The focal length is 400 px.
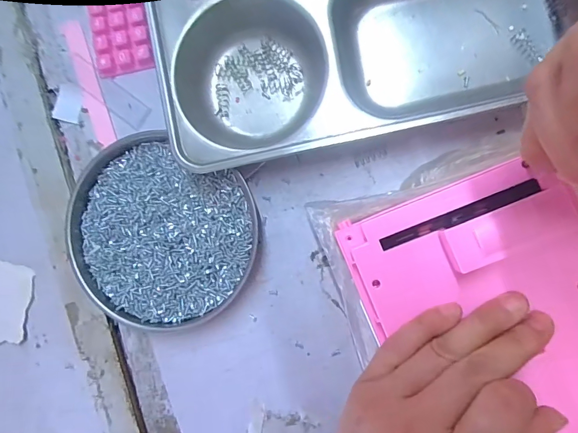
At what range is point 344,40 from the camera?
0.833ft

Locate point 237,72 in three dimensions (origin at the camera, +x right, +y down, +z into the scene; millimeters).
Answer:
(-37, -104, 287)

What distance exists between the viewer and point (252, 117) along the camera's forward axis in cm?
28.9

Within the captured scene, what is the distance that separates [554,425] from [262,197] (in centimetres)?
20.9

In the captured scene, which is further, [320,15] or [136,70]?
[136,70]

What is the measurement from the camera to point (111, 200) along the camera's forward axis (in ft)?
0.952

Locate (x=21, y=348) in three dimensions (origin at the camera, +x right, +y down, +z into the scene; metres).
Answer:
(-0.212, 0.105, 0.316)

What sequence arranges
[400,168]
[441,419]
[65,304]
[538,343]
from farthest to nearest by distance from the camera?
[65,304] → [400,168] → [538,343] → [441,419]

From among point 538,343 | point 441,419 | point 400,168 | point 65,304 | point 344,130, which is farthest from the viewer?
point 65,304

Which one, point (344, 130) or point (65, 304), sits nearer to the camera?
point (344, 130)

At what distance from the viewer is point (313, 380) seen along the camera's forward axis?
284mm

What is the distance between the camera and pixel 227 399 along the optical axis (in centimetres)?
29.9

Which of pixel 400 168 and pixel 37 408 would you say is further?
pixel 37 408

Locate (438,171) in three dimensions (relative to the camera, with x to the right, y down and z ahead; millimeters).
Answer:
(93, -28, 247)

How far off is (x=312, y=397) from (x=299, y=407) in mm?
12

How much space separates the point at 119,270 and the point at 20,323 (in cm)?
9.7

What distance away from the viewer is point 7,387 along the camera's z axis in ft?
1.050

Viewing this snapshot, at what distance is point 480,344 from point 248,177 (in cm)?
17.8

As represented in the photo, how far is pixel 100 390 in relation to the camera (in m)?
0.301

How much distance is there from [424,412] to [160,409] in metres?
0.208

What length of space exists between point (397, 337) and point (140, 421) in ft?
0.701

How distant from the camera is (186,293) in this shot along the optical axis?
0.941 ft

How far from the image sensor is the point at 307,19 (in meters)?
0.248
